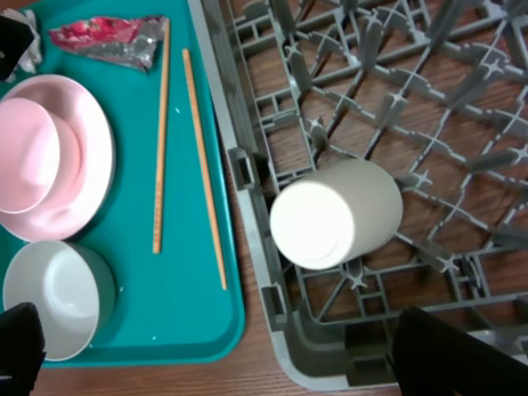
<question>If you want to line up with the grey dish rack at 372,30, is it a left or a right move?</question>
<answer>right</answer>
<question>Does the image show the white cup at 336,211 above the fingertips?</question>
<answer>yes</answer>
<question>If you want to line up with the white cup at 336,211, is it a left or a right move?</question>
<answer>right</answer>
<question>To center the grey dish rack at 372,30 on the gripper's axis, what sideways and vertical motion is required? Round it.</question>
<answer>right by 10 cm / up by 7 cm</answer>
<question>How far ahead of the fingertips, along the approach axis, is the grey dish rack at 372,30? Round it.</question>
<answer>19 cm</answer>
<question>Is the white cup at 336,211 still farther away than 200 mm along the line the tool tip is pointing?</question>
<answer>no</answer>
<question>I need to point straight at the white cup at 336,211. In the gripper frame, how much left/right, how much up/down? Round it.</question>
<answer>right by 7 cm / down by 3 cm</answer>
